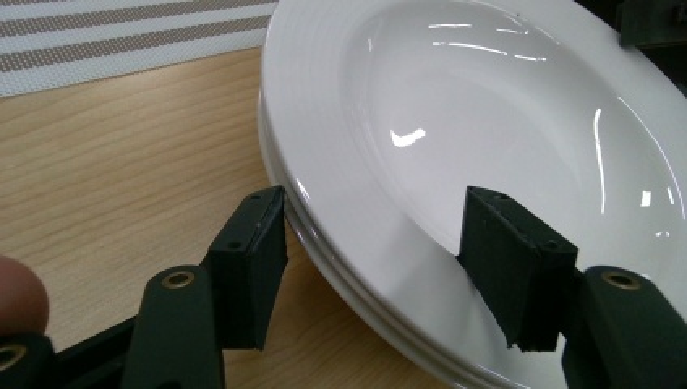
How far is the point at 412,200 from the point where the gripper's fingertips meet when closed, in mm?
32

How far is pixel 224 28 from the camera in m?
0.201

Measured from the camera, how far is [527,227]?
0.073 m

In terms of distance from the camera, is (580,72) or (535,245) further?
(580,72)

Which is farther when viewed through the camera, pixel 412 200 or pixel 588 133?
pixel 588 133

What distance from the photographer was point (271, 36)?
0.115 m

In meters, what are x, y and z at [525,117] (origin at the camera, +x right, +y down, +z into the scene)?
(0.099, -0.042, 0.190)

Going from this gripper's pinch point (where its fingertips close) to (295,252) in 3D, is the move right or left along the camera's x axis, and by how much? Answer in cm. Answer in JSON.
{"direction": "left", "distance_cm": 2.8}

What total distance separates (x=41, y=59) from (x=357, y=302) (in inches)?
6.86

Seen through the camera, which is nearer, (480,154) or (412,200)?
(412,200)

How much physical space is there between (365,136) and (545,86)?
12.2 centimetres

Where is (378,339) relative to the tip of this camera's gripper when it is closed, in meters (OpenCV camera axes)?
(0.003, 0.046, 0.017)

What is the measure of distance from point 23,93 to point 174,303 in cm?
14.5

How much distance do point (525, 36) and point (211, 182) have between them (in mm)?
181

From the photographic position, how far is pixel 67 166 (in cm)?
13.1

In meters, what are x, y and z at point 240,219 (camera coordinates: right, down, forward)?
(-0.023, 0.006, 0.078)

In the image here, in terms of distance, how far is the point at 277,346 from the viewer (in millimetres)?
119

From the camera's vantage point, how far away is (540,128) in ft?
0.620

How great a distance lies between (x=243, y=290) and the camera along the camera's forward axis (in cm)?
6.8

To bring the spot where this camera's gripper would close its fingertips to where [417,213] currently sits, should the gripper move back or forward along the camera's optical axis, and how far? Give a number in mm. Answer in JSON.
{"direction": "forward", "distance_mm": 23}

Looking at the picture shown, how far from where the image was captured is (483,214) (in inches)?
3.30

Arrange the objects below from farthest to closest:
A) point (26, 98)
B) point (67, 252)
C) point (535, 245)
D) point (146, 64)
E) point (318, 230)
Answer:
point (146, 64) → point (26, 98) → point (67, 252) → point (318, 230) → point (535, 245)

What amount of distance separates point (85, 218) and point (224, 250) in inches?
3.51

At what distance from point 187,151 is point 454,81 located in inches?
5.39

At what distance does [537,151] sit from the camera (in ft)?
0.598

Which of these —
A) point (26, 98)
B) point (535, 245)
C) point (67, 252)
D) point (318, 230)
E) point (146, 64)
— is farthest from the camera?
point (146, 64)

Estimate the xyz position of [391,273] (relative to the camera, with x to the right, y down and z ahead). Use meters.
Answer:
(0.012, 0.019, 0.087)
